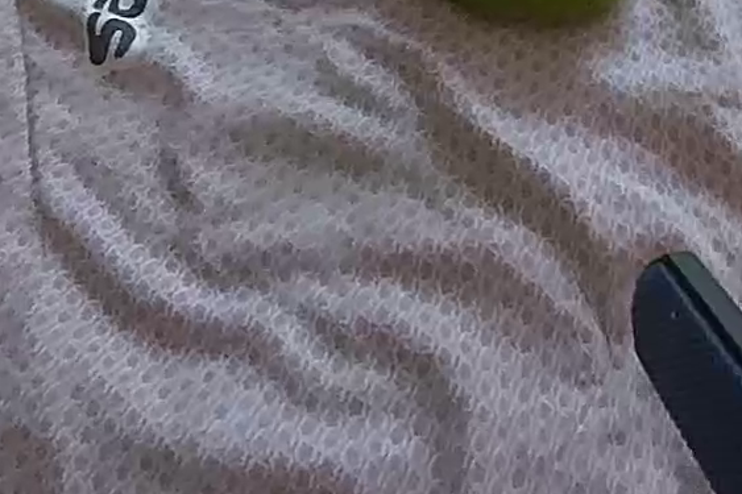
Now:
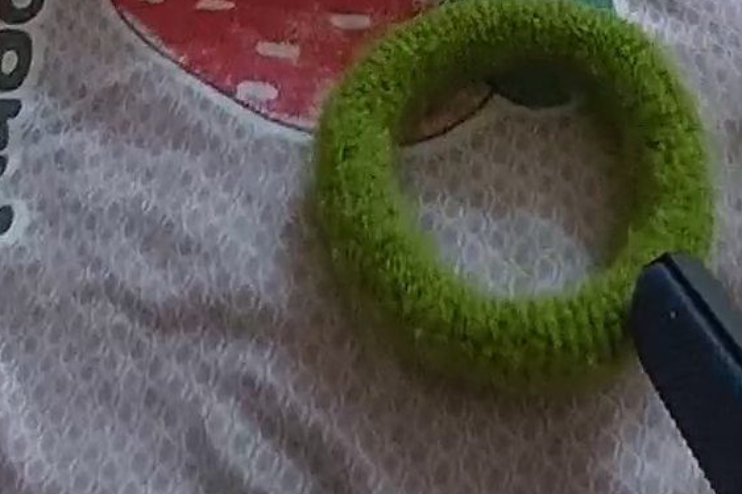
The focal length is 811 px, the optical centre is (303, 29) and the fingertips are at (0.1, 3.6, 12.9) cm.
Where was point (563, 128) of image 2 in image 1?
out of view
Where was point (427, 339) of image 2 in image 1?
out of view
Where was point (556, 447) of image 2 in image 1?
[556, 55]
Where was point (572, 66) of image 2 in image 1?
out of view
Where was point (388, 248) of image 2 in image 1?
out of view
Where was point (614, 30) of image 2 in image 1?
out of view
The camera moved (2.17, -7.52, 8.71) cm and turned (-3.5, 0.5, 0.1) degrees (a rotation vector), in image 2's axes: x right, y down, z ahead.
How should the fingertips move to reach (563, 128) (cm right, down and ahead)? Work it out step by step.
Same point in image 1: out of view, so can't triangulate
Depth by eye: about 15.7 cm
Right of the camera: about 5.2 cm
Down from the camera: about 2.0 cm
From the fingertips = (right, down, depth) - fingertips = (5.2, 2.0, 15.7) - (0.1, 3.6, 12.9) = (5.1, -1.6, 2.8) cm
If I closed now, would that point be between the fingertips? no
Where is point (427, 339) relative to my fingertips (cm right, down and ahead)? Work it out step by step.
Same point in image 1: out of view, so can't triangulate
Depth by eye: about 11.8 cm
Right of the camera: about 1.9 cm
Down from the camera: about 4.8 cm
From the fingertips = (right, down, depth) - fingertips = (1.9, 4.8, 11.8) - (0.1, 3.6, 12.9) = (1.8, 1.2, -1.1) cm
If I closed now, would that point be between the fingertips? yes
